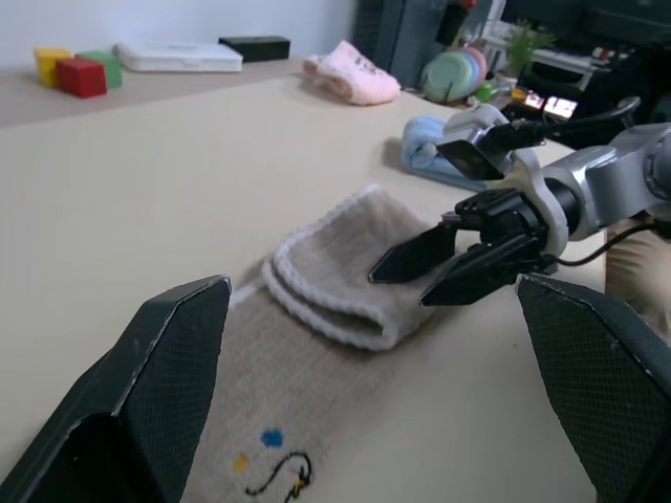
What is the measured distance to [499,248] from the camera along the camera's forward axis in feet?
0.810

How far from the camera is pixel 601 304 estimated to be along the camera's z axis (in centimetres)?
7.4

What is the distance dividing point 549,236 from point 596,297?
0.210 metres

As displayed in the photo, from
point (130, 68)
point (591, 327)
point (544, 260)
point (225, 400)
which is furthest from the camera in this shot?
point (130, 68)

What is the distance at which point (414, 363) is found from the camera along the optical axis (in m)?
0.259

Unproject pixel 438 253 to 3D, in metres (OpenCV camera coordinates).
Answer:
(0.078, 0.000, 0.309)

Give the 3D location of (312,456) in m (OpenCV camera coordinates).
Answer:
(-0.011, 0.098, 0.198)

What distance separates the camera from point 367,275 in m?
0.303

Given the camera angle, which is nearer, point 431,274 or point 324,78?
point 431,274

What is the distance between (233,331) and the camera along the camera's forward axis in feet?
0.804

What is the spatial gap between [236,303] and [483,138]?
0.631 feet

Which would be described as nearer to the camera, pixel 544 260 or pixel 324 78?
pixel 544 260

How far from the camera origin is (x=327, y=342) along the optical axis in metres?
0.256

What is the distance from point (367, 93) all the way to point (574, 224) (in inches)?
19.47

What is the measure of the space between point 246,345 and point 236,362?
1.3cm

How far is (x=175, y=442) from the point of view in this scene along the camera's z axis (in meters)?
0.070

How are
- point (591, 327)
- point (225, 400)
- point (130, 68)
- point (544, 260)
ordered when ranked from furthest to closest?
point (130, 68)
point (544, 260)
point (225, 400)
point (591, 327)

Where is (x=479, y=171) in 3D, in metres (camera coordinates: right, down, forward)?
(0.102, -0.058, 0.289)

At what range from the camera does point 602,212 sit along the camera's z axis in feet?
0.924

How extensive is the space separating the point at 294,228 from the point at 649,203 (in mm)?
265

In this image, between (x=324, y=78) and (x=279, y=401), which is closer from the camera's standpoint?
(x=279, y=401)

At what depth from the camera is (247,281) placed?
0.289 m
